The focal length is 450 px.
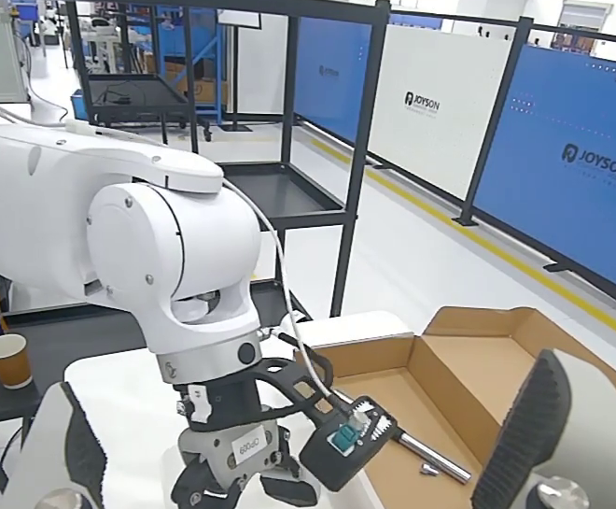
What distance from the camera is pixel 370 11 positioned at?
755 millimetres

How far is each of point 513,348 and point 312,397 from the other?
523 millimetres

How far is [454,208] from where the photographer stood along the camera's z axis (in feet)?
9.28

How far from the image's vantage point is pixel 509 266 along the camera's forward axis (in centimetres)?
217.6

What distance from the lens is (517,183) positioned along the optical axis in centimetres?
232.0

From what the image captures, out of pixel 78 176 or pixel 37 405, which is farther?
pixel 37 405

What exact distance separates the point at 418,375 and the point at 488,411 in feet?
0.44

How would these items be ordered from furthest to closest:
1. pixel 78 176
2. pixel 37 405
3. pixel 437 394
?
1. pixel 37 405
2. pixel 437 394
3. pixel 78 176

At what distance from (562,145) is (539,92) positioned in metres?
0.28

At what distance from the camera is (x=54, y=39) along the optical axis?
398.9cm

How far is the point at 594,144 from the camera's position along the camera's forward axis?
1958 millimetres

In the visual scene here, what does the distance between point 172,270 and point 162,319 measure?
34mm

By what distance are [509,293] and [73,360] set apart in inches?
67.30

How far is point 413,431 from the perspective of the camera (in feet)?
1.89

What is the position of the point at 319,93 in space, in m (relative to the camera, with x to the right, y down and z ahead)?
(0.092, -1.161, 3.580)

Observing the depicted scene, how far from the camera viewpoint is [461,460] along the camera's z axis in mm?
537

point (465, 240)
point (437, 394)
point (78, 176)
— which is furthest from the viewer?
point (465, 240)

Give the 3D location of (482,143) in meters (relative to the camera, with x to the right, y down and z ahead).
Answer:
(0.923, -0.573, 2.470)

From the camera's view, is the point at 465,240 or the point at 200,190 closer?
the point at 200,190

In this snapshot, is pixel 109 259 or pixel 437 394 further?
pixel 437 394

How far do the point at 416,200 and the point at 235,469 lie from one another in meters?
2.72

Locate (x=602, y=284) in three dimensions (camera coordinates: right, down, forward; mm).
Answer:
(1298, 132, 1930)

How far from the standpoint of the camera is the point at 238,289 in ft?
1.04
